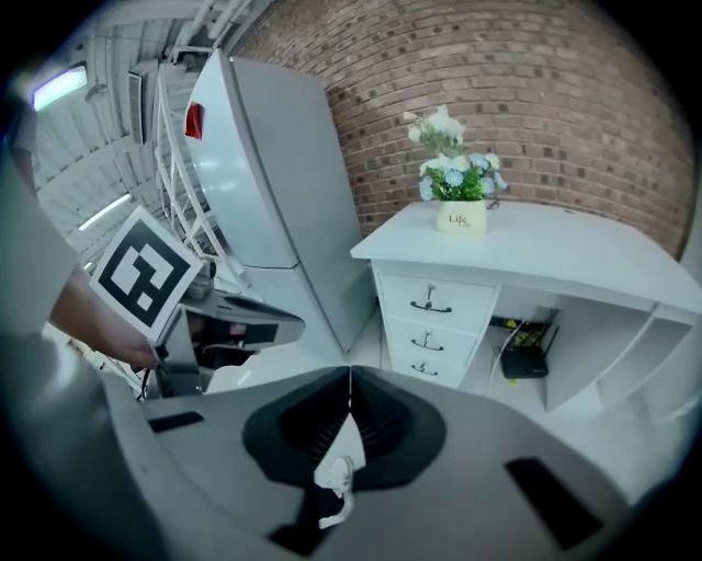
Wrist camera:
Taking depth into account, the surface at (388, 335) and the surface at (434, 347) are eighteen centimetres apart.
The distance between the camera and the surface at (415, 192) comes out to seventy-four centimetres.
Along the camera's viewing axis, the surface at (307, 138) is fifty-three centimetres out.
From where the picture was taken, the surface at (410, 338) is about fifty-six centimetres away.
